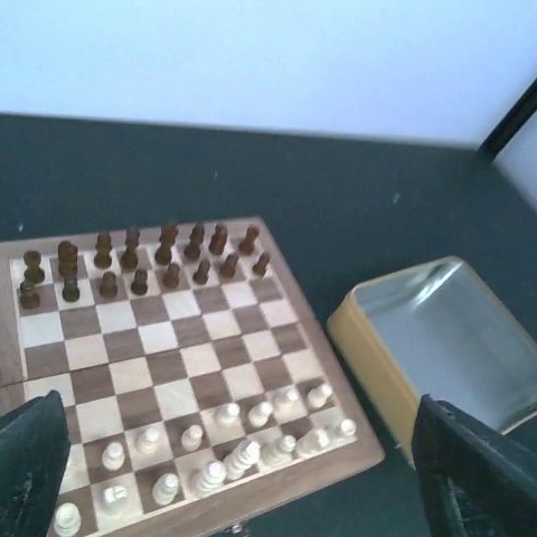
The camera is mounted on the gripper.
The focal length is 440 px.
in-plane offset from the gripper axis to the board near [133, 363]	left: 9.1 cm, then down: 15.5 cm
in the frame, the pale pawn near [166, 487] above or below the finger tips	below
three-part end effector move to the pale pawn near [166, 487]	left: 5.3 cm, then down: 19.6 cm, then forward: 13.7 cm
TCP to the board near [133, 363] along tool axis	22.3 cm
